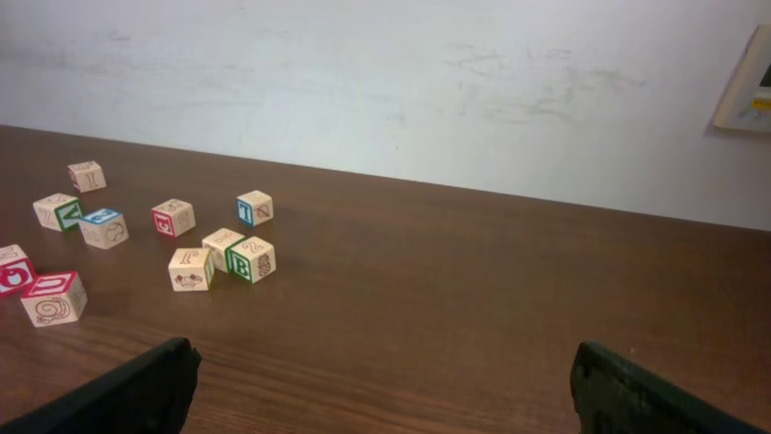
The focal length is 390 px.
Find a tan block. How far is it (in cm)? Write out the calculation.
Position in the image: (190, 265)
Edge pixels: (191, 248), (191, 289)
Apparent size = 289 - 248 = 41 px
Actual size ≈ 3.8 cm
Distance from the camera = focal length × actual size / apparent size = 390 × 3.8 / 41 = 36.1 cm
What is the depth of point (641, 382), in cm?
7.1
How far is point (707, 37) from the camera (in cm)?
47.6
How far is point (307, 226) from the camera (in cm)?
48.8
